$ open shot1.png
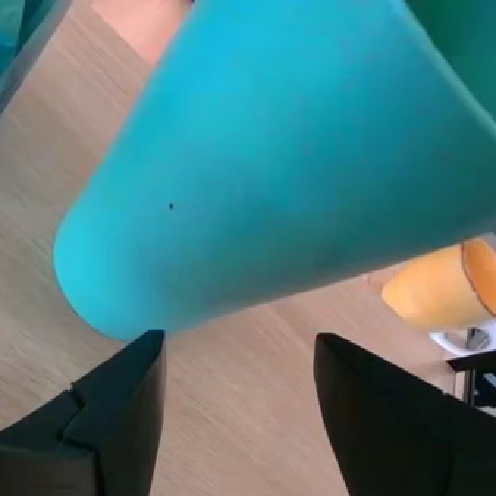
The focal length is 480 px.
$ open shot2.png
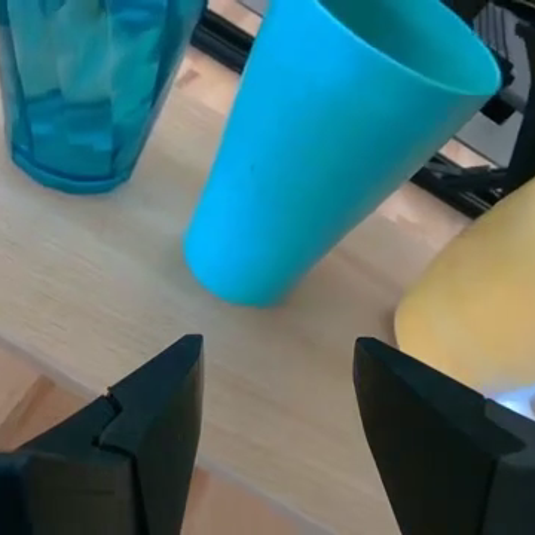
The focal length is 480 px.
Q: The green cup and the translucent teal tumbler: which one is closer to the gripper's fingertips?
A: green cup
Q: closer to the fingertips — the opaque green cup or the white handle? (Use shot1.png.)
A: opaque green cup
